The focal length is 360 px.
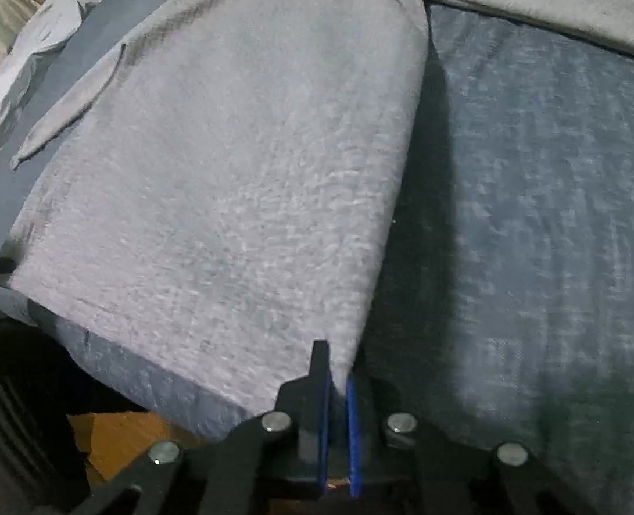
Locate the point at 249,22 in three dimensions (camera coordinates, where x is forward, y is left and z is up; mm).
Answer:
(362, 87, 281)

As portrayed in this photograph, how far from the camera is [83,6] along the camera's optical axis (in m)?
0.809

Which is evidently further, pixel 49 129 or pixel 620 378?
pixel 49 129

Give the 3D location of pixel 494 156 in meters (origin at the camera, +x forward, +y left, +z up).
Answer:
(0.206, -0.114, 0.066)

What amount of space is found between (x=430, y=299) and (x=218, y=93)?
27.5cm

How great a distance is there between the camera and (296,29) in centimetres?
31.7

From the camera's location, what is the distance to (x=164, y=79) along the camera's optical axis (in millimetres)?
381

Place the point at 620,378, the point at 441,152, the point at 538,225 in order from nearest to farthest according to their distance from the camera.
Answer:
1. the point at 620,378
2. the point at 538,225
3. the point at 441,152

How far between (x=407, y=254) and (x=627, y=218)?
144 mm

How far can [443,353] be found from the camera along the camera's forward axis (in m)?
0.180

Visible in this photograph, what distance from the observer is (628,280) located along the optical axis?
146 millimetres

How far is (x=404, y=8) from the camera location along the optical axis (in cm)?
27.0

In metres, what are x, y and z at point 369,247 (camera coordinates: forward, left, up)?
(0.166, -0.024, 0.005)

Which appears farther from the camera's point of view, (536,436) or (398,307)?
(398,307)

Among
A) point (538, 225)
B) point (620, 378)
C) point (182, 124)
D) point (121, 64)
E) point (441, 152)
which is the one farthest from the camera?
point (121, 64)

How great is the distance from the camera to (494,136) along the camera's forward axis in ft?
0.693

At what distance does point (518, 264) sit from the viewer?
0.177 metres

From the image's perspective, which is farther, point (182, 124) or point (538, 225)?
point (182, 124)

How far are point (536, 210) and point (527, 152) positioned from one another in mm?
44

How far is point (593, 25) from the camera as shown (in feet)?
0.627

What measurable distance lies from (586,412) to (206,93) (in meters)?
0.401

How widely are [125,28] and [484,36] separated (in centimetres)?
72.6

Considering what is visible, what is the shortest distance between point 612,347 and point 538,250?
71 mm
